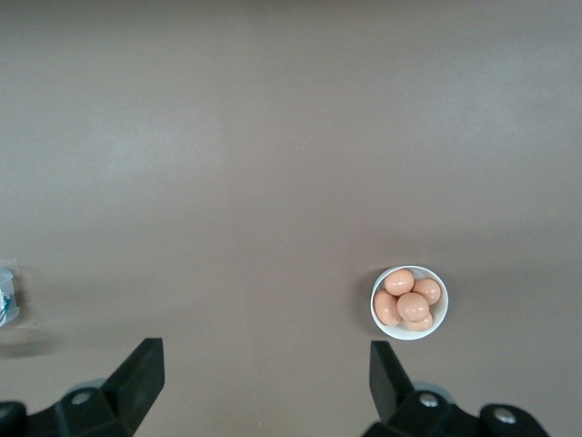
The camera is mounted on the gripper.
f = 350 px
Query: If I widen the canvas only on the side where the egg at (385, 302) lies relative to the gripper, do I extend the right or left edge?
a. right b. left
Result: a
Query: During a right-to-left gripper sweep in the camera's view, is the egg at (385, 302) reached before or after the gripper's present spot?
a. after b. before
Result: b
